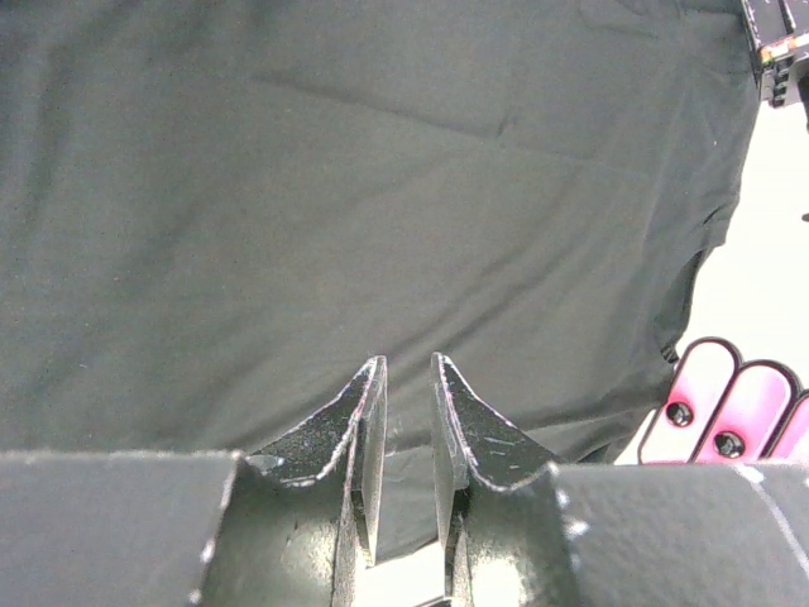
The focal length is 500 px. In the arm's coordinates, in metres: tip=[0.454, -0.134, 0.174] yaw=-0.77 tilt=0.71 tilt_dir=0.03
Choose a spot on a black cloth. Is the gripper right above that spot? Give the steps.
Black cloth: pixel (259, 195)
Going straight down, the gripper lands at: (261, 246)
Error right in the image: about 0.002 m
Error up in the image: about 0.028 m
Image right, in the arm's axes = (cos(yaw), sin(yaw)) = (cos(-0.77), sin(-0.77)) = (0.718, -0.696)
Image up, in the arm's axes = (-sin(yaw), cos(yaw)) = (0.696, 0.718)
Move = error right * image right + error up * image up = 0.002 * (0.718, -0.696) + 0.028 * (0.696, 0.718) = (0.021, 0.019) m
Target = tip + move = (0.454, -0.134) + (0.021, 0.019) = (0.475, -0.115) m
Length of the move = sqrt(0.021^2 + 0.019^2) = 0.028 m
Lined up (within 0.02 m)? 0.028 >= 0.02, so no
